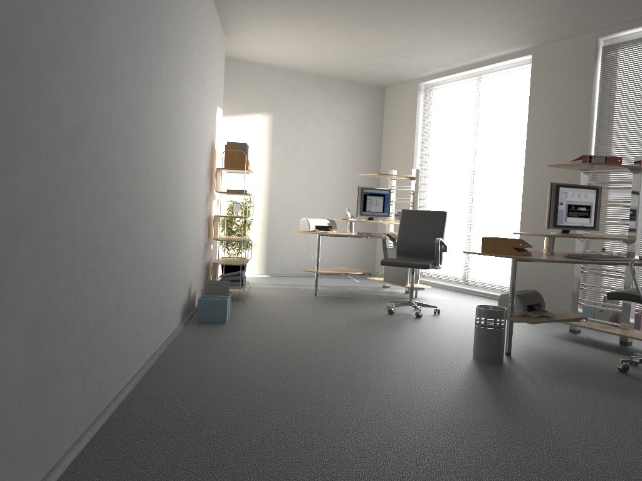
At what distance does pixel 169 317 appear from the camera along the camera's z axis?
157 inches

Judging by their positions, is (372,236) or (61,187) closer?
(61,187)

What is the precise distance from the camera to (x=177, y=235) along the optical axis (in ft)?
13.5

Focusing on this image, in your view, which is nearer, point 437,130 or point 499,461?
point 499,461

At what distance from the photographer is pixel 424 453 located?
2319 mm

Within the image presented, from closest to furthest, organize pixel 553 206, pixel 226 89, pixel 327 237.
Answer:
pixel 553 206, pixel 226 89, pixel 327 237

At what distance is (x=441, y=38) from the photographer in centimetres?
626

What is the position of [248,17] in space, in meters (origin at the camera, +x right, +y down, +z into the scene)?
(-0.77, -2.37, 5.88)

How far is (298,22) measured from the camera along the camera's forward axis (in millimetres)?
5979

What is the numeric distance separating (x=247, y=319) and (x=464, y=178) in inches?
161

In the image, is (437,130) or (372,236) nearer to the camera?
(372,236)

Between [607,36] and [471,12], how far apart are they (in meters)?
1.52

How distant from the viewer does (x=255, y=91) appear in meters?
7.74

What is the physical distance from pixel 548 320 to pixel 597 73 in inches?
127

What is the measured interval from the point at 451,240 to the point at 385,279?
139 centimetres

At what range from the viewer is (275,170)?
798 cm

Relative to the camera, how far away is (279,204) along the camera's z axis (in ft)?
26.4

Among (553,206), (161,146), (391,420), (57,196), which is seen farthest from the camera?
(553,206)

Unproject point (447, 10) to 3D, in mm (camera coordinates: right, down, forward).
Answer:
(1236, -2236, 5411)

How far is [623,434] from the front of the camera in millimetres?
2634

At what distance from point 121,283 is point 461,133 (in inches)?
230

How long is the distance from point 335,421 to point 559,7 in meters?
4.52

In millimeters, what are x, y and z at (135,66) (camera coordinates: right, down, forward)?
(-934, -880, 2802)
